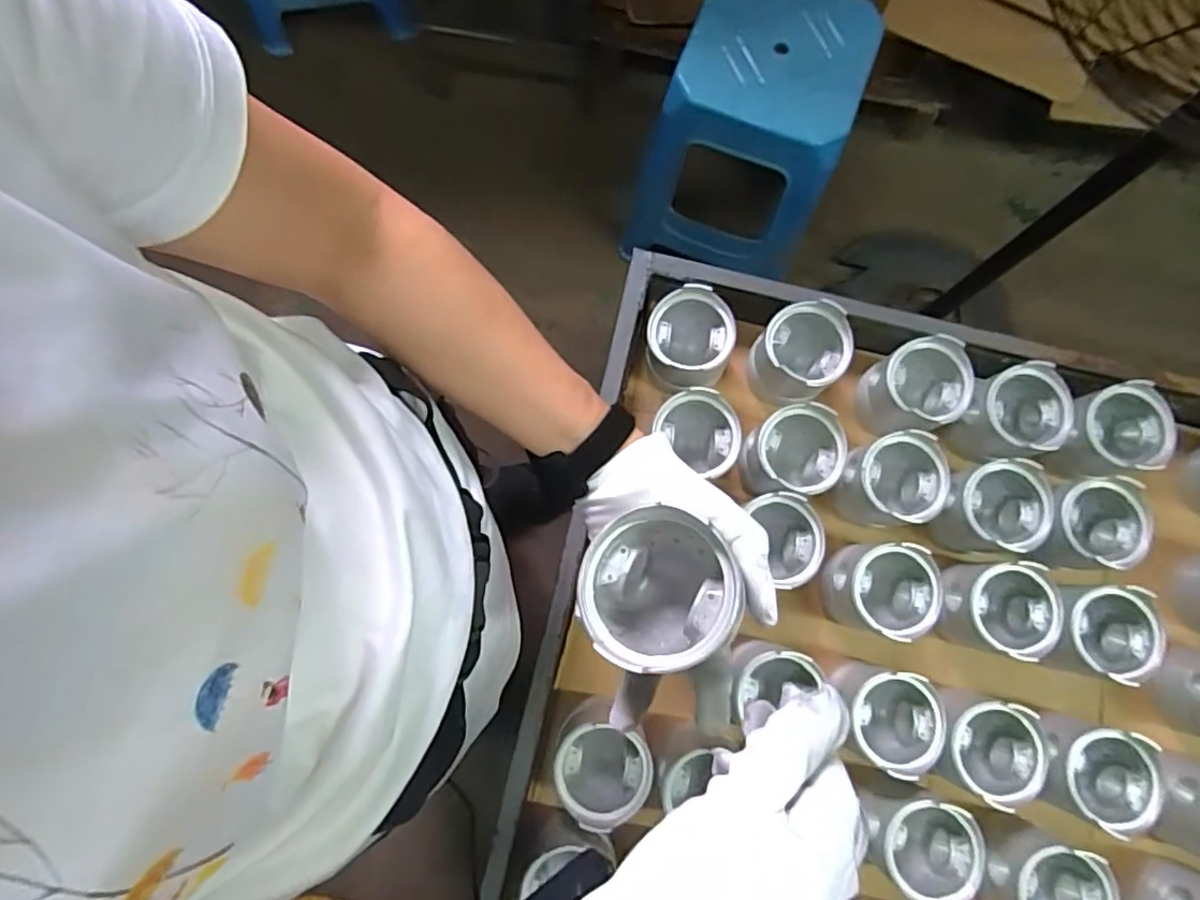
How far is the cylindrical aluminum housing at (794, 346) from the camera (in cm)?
66.8
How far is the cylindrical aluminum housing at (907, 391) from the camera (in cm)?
65.9
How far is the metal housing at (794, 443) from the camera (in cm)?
65.1
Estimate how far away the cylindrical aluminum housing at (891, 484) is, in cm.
65.2
